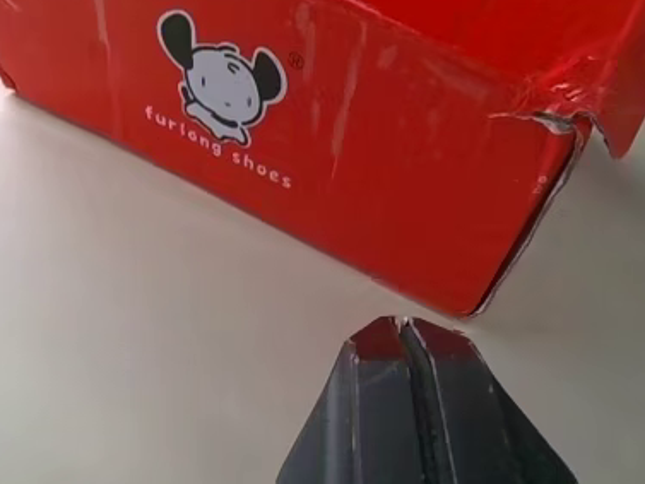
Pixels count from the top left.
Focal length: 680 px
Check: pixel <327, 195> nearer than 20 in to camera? yes
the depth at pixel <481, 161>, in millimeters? 152 mm
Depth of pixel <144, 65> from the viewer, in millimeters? 184 mm
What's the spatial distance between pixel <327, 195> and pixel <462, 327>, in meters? 0.056 m
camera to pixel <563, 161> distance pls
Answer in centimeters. 14.5 cm
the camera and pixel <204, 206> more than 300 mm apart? no
